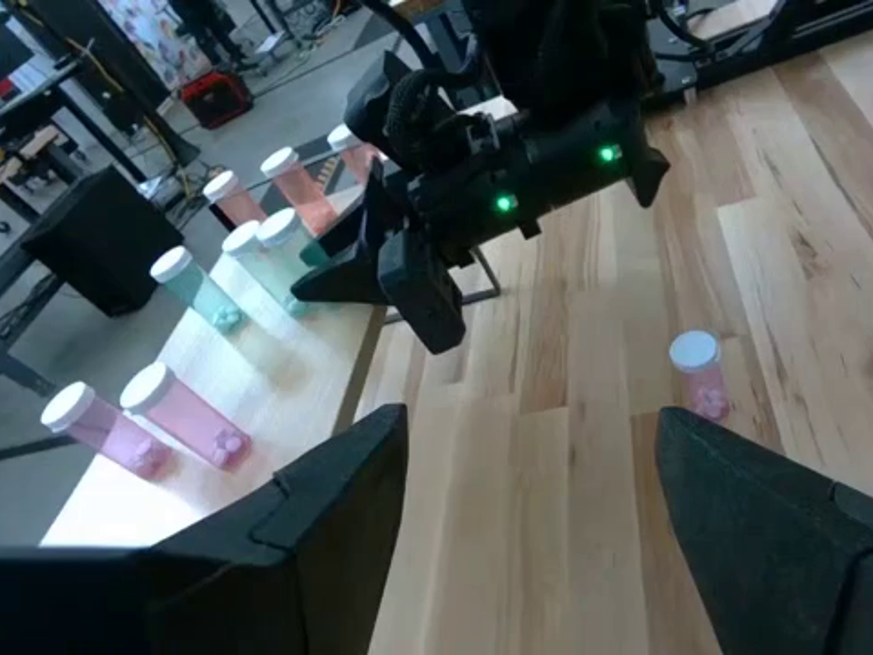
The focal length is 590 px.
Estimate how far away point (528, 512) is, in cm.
38.4
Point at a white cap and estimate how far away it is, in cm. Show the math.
Pixel: (693, 352)
Opposite edges: (670, 352), (719, 352)
Apparent size = 719 - 670 = 49 px
Real size ~ 2.7 cm
Depth = focal length * real size / apparent size = 590 * 2.7 / 49 = 32.5 cm
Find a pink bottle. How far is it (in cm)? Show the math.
Pixel: (160, 399)
Opposite edges: (133, 378), (244, 452)
Apparent size = sqrt((244 - 133)**2 + (452 - 378)**2) = 133 px
Real size ~ 6.5 cm
Depth = focal length * real size / apparent size = 590 * 6.5 / 133 = 28.8 cm
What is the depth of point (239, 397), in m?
0.342
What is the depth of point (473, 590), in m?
0.364
